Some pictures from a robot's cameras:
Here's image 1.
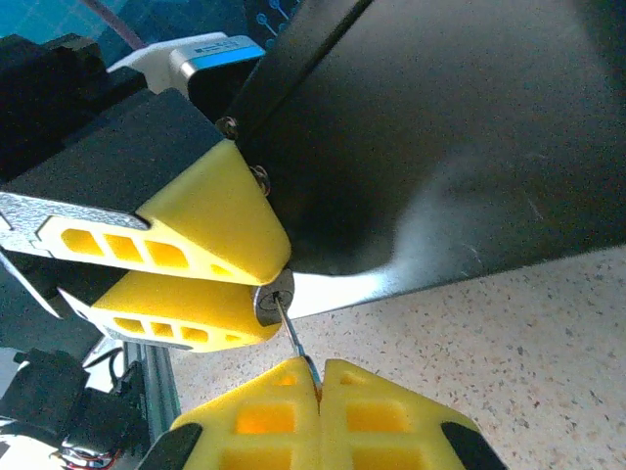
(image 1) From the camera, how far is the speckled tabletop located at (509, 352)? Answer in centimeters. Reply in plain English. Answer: Somewhere near 21.9 centimeters.
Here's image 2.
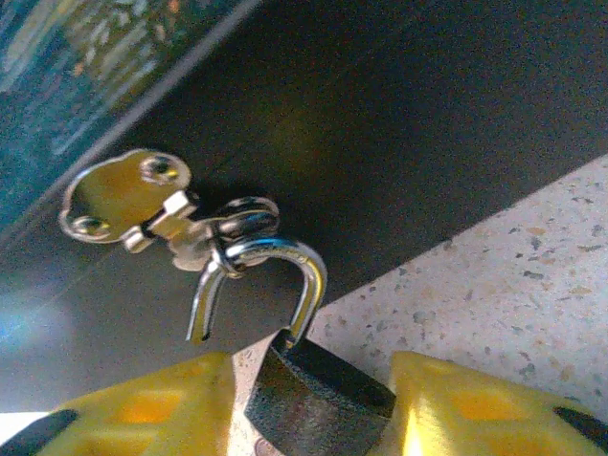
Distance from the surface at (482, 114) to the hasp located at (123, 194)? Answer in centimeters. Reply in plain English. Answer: My estimate is 6.3 centimeters.
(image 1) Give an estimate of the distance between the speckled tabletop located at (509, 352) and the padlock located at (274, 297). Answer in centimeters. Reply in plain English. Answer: I'd say 16.6 centimeters.
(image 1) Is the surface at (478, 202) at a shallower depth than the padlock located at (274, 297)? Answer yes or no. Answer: yes
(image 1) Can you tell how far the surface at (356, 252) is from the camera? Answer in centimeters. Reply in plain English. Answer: Close to 12.2 centimeters.
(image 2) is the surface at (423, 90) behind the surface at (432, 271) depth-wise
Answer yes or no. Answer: no
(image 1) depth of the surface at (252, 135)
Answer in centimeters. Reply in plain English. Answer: The depth is 12.9 centimeters.
